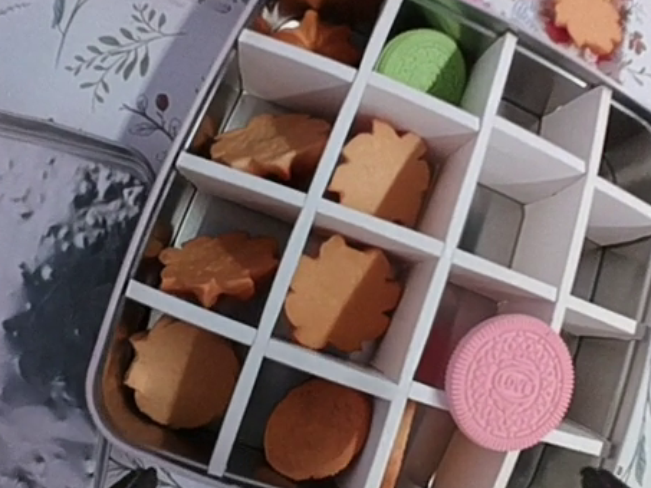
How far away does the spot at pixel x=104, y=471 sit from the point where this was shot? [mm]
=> 174 millimetres
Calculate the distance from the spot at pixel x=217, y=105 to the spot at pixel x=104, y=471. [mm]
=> 151 millimetres
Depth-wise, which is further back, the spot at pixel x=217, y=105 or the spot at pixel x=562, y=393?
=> the spot at pixel x=217, y=105
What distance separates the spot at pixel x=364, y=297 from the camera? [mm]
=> 176 millimetres
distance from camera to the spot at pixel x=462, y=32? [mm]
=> 174 millimetres
